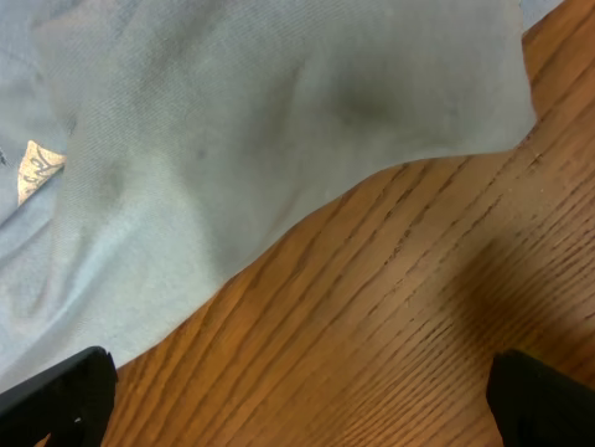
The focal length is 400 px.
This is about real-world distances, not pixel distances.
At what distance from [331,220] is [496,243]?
0.223 feet

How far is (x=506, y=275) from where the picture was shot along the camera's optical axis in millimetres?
168

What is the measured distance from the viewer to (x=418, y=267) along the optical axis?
0.560 ft

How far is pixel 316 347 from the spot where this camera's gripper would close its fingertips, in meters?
0.10

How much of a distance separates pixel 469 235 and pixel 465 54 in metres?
0.07

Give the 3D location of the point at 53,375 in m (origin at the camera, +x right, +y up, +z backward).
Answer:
(-0.046, -0.028, -0.075)

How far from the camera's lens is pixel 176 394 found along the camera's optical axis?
21.3 cm

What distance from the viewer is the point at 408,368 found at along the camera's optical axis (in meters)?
0.19

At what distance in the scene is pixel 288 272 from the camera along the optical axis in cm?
17.8

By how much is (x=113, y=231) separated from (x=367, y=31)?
0.13m

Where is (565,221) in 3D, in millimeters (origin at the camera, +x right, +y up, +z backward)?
(106, 1, -157)

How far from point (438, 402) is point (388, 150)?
0.13m

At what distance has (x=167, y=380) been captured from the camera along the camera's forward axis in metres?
0.21

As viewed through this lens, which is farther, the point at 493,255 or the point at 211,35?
the point at 493,255

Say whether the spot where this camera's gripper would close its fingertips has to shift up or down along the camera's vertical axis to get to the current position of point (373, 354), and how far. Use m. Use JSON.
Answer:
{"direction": "down", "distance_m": 0.028}

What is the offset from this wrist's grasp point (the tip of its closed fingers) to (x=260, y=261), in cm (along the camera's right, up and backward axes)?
(-1.7, 1.8, -8.3)

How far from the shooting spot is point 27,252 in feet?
0.61

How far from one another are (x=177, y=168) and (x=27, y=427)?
0.364 ft

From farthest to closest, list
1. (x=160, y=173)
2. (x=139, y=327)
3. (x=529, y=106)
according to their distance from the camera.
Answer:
(x=139, y=327) > (x=160, y=173) > (x=529, y=106)

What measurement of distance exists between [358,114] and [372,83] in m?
0.01

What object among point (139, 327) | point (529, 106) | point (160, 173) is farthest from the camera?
point (139, 327)

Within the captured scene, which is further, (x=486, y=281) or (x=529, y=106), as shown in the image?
(x=486, y=281)

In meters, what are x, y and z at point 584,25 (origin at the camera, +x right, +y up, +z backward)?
(0.095, 0.066, -0.131)

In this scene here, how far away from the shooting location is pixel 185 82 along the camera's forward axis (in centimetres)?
15.1

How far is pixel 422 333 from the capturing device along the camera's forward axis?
0.18 m

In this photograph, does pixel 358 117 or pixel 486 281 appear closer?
pixel 358 117

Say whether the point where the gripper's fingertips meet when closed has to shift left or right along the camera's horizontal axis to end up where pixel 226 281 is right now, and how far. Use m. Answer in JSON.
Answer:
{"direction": "left", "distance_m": 0.033}
